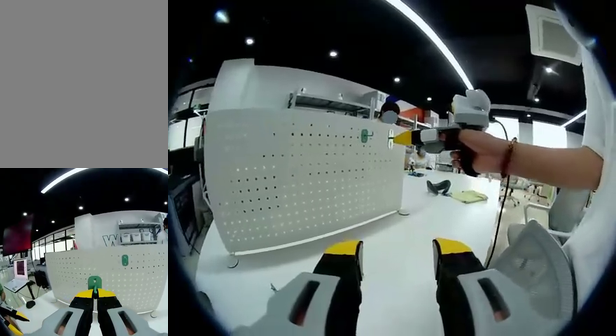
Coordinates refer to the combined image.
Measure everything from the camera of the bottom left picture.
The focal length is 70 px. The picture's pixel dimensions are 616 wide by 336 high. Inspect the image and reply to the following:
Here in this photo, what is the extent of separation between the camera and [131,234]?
179.5 cm

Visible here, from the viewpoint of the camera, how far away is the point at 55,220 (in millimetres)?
3471

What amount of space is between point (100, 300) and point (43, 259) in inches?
119.06

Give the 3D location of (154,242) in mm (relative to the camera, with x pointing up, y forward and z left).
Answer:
(362, 1678, -2409)

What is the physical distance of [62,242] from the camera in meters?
4.19

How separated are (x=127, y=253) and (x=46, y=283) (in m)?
2.76

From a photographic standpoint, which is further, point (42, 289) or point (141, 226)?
point (42, 289)

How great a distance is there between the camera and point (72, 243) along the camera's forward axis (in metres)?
2.83

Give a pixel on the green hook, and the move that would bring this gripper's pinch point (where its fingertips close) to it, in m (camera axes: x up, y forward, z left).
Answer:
(95, 282), offset (0.005, 0.001, 0.012)

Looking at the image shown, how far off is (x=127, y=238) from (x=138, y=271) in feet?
6.39

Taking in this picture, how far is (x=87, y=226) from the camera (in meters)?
2.67

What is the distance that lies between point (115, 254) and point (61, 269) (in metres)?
0.31

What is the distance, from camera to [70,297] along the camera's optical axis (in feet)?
1.32

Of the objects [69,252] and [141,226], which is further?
[141,226]

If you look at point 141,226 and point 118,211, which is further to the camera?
point 118,211

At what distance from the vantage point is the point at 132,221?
213.8cm

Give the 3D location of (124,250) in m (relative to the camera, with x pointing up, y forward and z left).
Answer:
(0.007, 0.251, -0.152)

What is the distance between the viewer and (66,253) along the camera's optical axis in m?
0.38

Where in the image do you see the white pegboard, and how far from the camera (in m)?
(111, 273), 0.279 m
